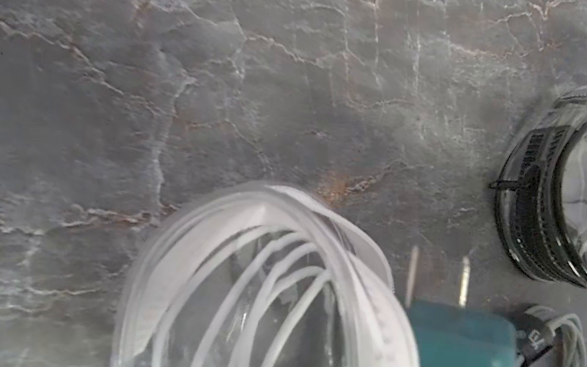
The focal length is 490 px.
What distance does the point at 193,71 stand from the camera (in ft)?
0.540

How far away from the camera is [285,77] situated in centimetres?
17.9

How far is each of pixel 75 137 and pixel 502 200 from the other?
0.178m

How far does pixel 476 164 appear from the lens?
0.733 feet

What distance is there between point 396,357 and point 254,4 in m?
0.123

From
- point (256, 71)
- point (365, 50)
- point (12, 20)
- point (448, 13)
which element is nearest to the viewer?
point (12, 20)

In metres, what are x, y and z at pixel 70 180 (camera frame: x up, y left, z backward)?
(0.000, 0.063, -0.147)

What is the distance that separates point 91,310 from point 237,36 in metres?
0.093

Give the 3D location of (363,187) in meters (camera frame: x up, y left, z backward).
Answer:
(-0.002, -0.028, -0.194)

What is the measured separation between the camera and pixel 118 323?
0.149 m

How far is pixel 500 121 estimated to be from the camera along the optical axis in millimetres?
232

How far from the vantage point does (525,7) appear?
0.240 meters

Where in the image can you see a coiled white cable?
(234, 346)

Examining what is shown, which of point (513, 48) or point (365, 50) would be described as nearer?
point (365, 50)

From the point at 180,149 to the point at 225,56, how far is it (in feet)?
0.108

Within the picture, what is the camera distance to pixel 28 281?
5.58 inches

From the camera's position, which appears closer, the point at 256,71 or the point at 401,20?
the point at 256,71

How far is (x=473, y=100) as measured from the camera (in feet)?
0.732
